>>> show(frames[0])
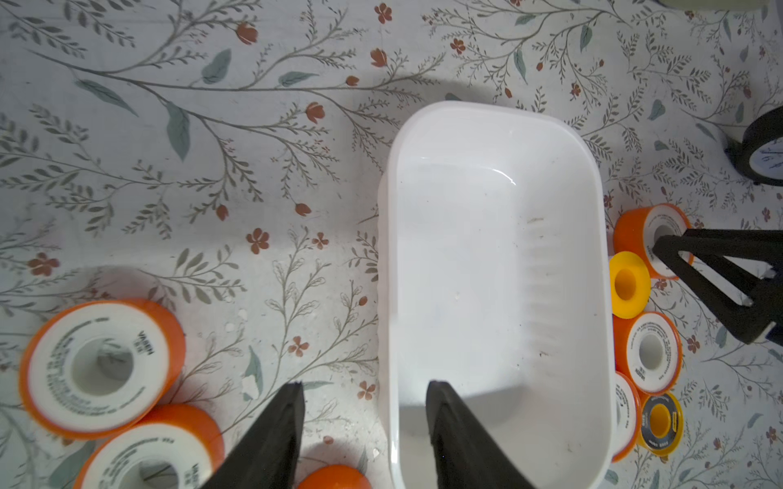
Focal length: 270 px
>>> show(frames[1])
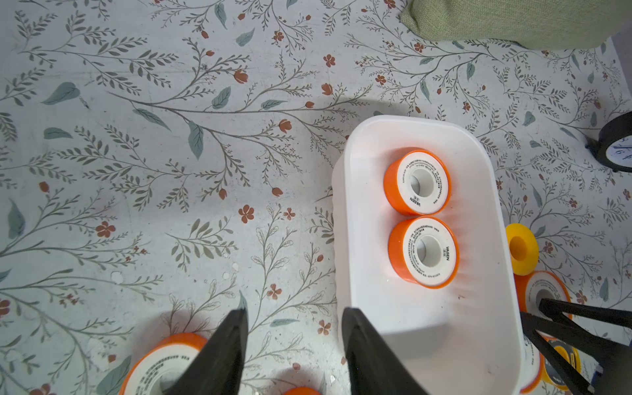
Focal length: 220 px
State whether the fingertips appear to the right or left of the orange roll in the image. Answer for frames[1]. Left
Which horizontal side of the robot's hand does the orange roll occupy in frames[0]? Left
